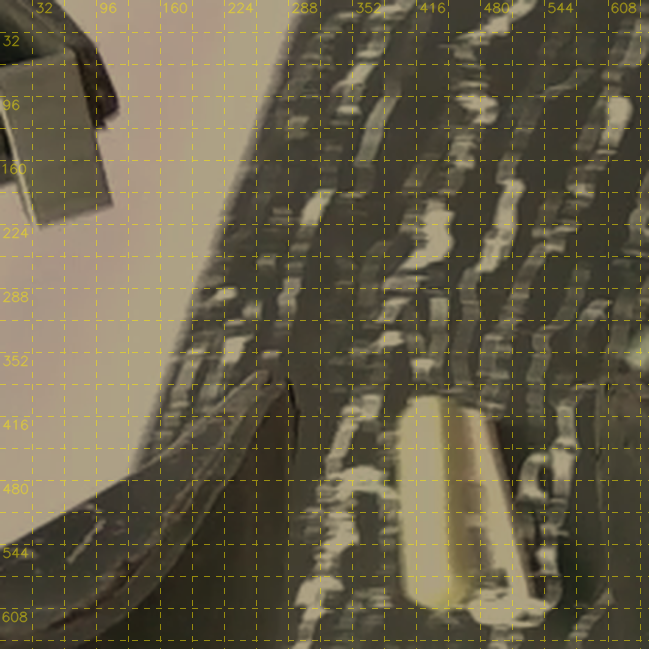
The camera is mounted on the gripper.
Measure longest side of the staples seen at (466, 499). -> Around 9.8 centimetres.
